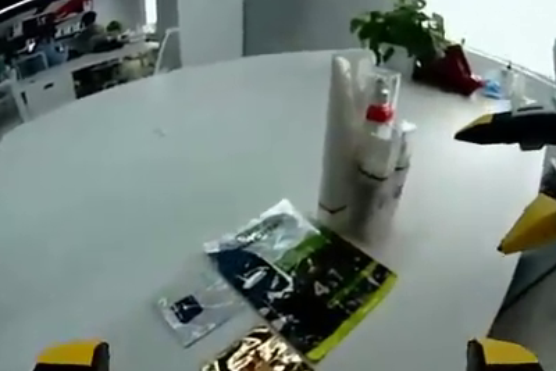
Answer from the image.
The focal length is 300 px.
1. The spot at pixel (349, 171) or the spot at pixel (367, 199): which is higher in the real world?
The one that's higher is the spot at pixel (349, 171).
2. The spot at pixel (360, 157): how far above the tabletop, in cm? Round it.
Measured up from the tabletop, the spot at pixel (360, 157) is at 9 cm.
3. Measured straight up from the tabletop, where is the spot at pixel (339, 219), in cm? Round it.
The spot at pixel (339, 219) is 2 cm above the tabletop.
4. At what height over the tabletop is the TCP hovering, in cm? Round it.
The fingertips are 10 cm off the tabletop.
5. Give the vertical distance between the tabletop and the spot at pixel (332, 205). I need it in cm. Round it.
Relative to the tabletop, the height of the spot at pixel (332, 205) is 4 cm.
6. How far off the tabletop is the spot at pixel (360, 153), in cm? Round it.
The spot at pixel (360, 153) is 10 cm above the tabletop.
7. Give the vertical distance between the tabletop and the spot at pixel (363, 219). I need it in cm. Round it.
Relative to the tabletop, the height of the spot at pixel (363, 219) is 3 cm.
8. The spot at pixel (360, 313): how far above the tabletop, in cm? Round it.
Relative to the tabletop, the height of the spot at pixel (360, 313) is 0 cm.
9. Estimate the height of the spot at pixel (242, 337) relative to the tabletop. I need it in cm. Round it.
Measured up from the tabletop, the spot at pixel (242, 337) is at 0 cm.
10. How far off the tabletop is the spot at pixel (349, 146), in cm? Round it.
The spot at pixel (349, 146) is 10 cm above the tabletop.
